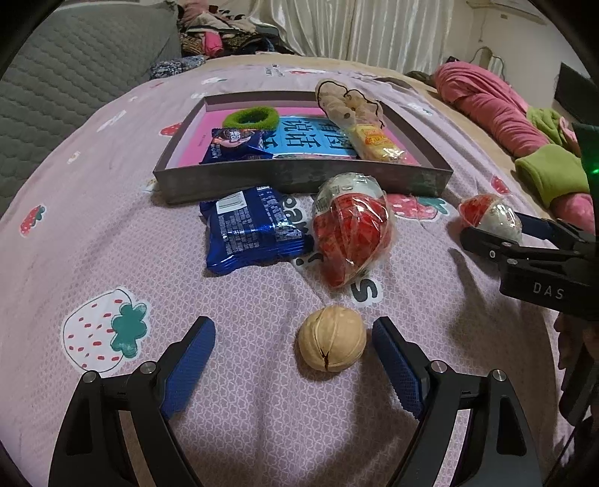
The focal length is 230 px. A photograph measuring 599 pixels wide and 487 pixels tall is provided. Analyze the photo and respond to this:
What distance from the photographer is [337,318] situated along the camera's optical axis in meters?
0.104

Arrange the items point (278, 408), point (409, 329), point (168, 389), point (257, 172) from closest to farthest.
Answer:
1. point (168, 389)
2. point (278, 408)
3. point (409, 329)
4. point (257, 172)

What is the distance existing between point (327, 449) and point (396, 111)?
1.678 feet

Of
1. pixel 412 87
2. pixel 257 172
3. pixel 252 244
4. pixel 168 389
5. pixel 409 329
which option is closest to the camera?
pixel 168 389

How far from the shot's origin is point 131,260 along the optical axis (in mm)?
140

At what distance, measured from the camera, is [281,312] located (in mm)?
129

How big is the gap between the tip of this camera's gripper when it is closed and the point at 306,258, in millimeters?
40

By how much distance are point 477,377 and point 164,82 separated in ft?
2.895

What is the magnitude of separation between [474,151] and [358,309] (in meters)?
0.437

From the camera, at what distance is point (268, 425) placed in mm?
89

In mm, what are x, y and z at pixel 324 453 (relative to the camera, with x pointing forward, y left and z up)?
(79, -13, -92)

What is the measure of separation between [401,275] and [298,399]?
0.102 m

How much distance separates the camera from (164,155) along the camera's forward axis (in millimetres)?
187

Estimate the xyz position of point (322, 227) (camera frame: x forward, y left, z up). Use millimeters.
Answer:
(132, -16, 17)

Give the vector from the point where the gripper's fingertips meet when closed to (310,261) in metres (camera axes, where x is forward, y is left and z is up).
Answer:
(0.020, -0.010, 0.032)

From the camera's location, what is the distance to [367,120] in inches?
10.35

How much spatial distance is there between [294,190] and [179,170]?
0.341 feet

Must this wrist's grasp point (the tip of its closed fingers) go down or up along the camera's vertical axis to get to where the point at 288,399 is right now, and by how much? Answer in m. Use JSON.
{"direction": "down", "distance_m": 0.035}

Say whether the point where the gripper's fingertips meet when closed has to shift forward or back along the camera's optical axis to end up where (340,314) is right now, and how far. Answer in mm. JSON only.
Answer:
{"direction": "back", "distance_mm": 25}

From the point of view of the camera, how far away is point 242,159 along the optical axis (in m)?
0.198

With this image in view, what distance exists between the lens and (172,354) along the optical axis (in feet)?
0.255

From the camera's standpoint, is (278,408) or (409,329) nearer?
(278,408)

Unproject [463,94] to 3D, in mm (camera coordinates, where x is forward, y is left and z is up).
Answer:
(522, -620, 602)

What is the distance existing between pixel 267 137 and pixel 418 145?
200mm

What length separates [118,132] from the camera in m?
0.274

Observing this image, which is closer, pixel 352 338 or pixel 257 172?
pixel 352 338

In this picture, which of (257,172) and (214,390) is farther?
(257,172)
